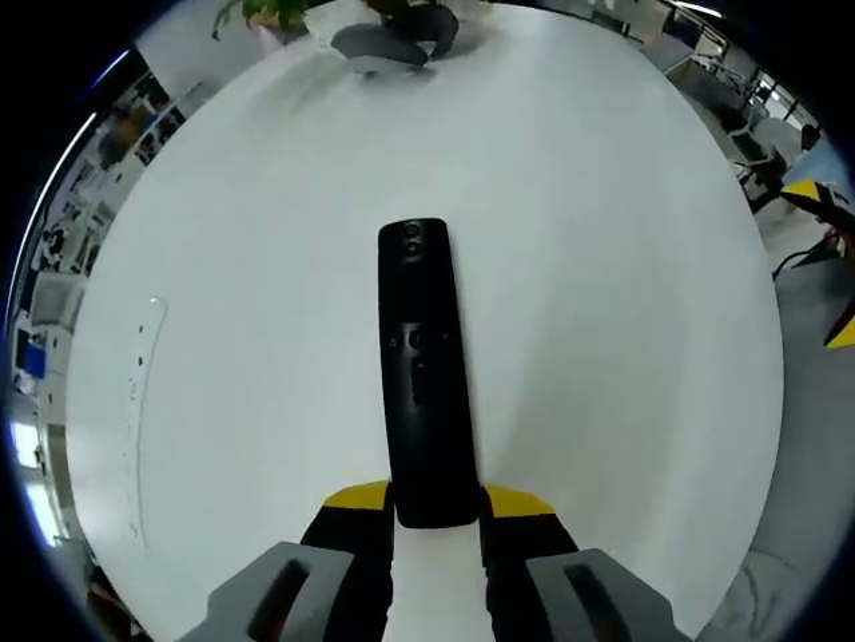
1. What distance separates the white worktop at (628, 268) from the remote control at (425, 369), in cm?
14.5 centimeters or so.
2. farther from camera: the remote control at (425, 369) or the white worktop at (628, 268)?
The white worktop, it's more distant.
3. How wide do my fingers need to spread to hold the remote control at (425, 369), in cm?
Best guess: 3.5 centimeters.
